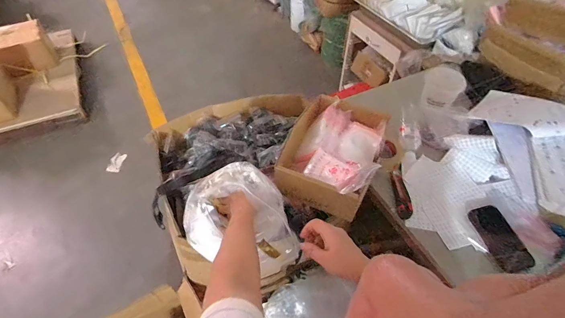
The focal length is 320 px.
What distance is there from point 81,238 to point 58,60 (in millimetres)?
1430

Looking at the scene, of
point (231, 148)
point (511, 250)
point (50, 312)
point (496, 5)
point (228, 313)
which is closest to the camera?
point (228, 313)

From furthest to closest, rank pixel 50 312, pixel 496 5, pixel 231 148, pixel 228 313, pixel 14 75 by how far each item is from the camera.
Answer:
pixel 14 75 > pixel 50 312 > pixel 496 5 > pixel 231 148 > pixel 228 313

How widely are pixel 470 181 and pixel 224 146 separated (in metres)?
0.706

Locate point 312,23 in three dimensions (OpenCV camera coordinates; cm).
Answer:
(25.6, -114.0, 266.8)

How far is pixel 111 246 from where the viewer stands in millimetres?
1768

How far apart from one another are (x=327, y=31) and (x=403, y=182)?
1.942 m

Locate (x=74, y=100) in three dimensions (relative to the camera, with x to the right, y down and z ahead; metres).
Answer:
(-1.521, -0.432, 2.318)

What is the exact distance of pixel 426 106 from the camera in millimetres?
971

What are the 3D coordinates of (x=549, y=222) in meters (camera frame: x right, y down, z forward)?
(0.662, 0.157, 0.784)

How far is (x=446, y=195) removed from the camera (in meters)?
0.849

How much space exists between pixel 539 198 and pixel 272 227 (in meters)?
0.623

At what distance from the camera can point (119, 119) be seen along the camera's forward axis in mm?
2455

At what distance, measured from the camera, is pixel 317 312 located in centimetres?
91.3

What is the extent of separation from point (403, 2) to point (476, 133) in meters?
0.953

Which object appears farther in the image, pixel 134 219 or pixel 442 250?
pixel 134 219

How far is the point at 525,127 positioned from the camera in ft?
2.690

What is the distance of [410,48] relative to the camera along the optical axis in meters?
1.423

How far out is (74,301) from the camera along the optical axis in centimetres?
162.0

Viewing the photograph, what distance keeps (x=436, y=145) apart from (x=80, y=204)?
1.831 metres

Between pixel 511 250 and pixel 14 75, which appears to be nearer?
pixel 511 250

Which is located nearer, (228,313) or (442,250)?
(228,313)

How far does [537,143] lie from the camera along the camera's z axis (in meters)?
0.814
